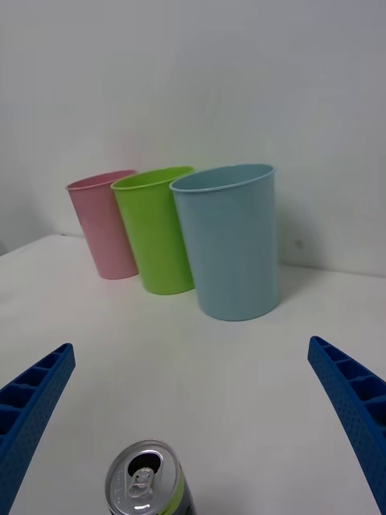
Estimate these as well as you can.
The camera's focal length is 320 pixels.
Tell me if the light blue bin seen at x=228, y=228 would slide into a 0.11 metres opening without touching the sides.
(A) Yes
(B) No
B
If I'm looking through this camera, how far away is the can seen at x=146, y=476?
(A) 0.045 metres
(B) 0.098 metres
(C) 0.213 metres
C
Longest side of the light blue bin seen at x=228, y=228 — how long?
(A) 0.133 metres
(B) 0.264 metres
B
Estimate depth: the light blue bin seen at x=228, y=228.
(A) 0.098 metres
(B) 0.443 metres
(C) 0.208 metres
B
